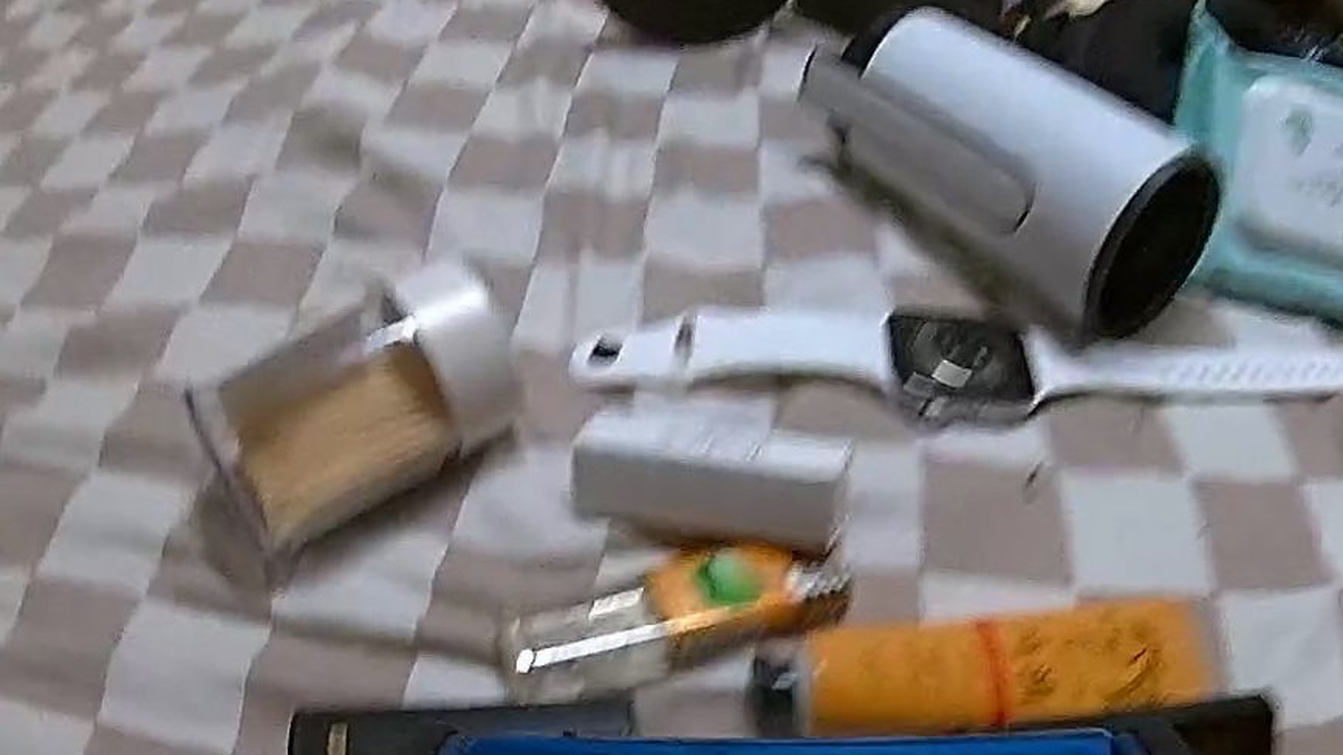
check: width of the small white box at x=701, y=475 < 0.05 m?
Yes

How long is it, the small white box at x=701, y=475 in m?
0.066

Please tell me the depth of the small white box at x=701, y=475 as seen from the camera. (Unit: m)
0.220

